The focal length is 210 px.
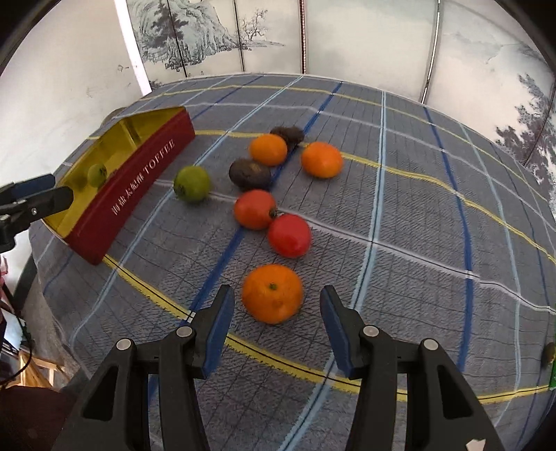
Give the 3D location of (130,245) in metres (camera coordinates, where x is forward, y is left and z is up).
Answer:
(0.176, 0.144, -0.009)

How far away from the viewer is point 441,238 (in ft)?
0.512

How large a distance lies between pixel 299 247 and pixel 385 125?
271 millimetres

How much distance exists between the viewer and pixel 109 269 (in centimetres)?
16.2

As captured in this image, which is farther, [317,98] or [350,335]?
[317,98]

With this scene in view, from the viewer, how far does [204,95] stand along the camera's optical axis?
389mm

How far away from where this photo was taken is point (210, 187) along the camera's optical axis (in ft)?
0.629

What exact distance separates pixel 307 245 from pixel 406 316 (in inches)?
3.60

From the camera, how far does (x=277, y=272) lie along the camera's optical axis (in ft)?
0.413

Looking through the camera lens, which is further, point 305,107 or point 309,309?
point 305,107

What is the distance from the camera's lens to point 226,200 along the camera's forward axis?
19.6cm

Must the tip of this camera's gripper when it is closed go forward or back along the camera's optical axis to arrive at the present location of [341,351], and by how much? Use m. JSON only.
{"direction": "back", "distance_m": 0.056}

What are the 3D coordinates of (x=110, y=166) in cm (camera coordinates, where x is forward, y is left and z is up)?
(26.8, 28.1, 11.8)

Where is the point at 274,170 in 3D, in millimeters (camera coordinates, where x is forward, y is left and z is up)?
(214, 2, 68)

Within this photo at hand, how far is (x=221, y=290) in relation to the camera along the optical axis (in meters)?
0.106

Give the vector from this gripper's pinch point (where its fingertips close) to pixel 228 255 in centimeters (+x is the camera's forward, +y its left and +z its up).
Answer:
(3.4, 3.8, 2.1)

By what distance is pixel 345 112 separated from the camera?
293 mm

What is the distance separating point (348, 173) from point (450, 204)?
0.416 feet

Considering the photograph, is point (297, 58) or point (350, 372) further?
point (297, 58)

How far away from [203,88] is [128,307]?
536 millimetres

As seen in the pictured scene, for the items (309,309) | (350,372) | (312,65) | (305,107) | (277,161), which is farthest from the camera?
(312,65)

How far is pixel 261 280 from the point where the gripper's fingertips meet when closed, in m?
0.016

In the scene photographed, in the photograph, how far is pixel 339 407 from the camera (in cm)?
9.7

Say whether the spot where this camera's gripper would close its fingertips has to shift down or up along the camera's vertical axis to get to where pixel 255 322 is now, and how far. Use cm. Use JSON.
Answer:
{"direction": "down", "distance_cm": 2.2}

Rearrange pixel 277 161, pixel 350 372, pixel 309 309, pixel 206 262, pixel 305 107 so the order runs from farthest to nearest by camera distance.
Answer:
1. pixel 305 107
2. pixel 277 161
3. pixel 206 262
4. pixel 309 309
5. pixel 350 372

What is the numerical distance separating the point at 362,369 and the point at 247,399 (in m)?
0.085

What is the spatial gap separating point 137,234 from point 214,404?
16.9 centimetres
